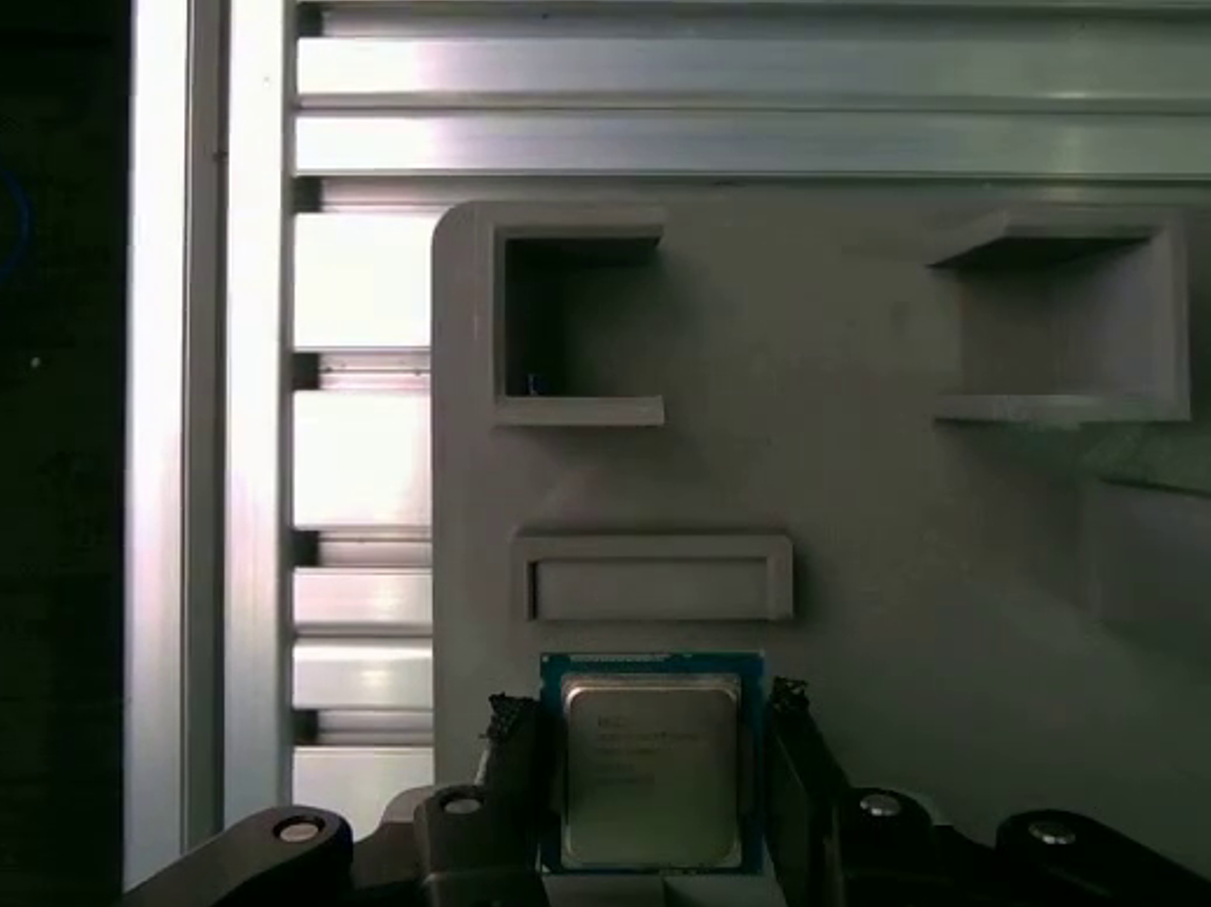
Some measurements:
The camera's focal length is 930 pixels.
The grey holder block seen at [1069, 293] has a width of 0.046 m.
